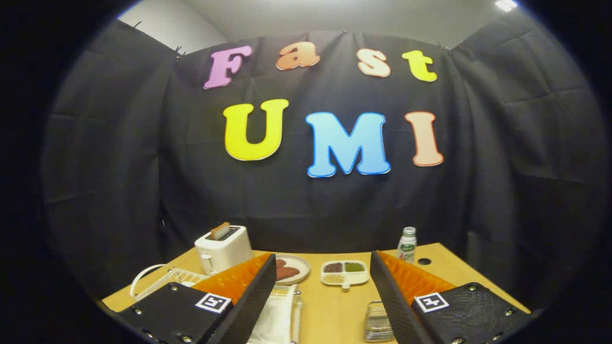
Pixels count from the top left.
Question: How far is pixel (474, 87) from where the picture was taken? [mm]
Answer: 640

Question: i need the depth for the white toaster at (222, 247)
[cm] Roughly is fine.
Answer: 49

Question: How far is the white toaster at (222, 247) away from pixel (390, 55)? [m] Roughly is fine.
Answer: 1.22

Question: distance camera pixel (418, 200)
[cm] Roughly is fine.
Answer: 75

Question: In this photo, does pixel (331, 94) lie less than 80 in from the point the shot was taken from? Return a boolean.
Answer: true

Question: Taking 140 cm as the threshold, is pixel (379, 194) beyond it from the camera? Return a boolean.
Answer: false

